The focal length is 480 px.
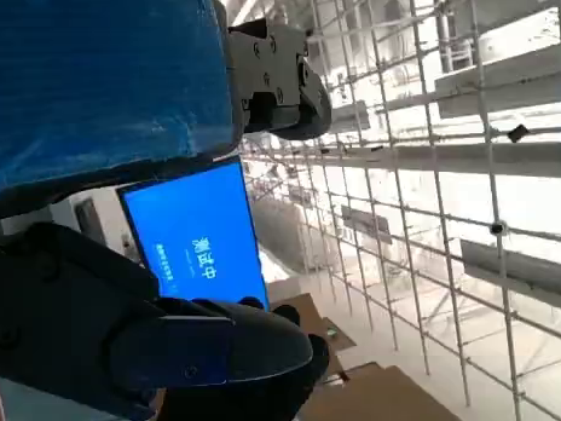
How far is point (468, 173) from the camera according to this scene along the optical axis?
11.646 ft

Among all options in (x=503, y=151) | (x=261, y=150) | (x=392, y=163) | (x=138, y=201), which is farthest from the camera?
(x=261, y=150)

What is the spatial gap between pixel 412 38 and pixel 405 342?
8.856ft

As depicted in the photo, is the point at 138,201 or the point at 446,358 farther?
the point at 446,358

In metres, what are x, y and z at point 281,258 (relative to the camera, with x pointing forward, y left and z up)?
(6.406, -0.001, -0.649)

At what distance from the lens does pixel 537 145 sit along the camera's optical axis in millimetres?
2879

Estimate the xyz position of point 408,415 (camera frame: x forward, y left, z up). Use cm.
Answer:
(342.6, -92.7, -149.4)

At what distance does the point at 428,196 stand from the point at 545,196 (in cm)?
117.1

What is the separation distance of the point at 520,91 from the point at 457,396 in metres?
2.350

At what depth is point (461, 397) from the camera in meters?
3.775

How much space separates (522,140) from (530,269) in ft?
2.781

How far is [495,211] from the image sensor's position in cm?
336.4

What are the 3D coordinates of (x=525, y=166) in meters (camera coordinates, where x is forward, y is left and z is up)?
(2.979, -1.466, 0.260)

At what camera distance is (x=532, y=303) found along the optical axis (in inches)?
128.73

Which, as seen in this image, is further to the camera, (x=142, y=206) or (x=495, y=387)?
(x=495, y=387)

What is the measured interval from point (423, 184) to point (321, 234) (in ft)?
6.207

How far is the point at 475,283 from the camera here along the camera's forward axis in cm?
376.4

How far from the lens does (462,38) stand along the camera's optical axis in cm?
317.9

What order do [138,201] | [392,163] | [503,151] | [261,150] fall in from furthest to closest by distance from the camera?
[261,150]
[392,163]
[503,151]
[138,201]

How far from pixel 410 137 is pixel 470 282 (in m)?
1.276

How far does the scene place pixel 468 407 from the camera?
369.0 centimetres

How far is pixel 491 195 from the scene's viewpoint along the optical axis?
3426mm

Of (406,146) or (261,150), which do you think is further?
(261,150)
